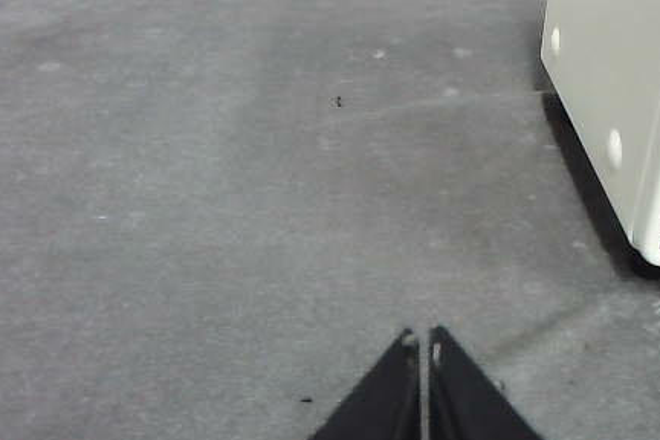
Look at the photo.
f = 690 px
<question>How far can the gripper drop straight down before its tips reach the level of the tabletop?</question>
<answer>11.9 cm</answer>
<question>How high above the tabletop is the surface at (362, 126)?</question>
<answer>0.0 cm</answer>
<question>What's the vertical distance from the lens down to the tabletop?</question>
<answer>21.2 cm</answer>
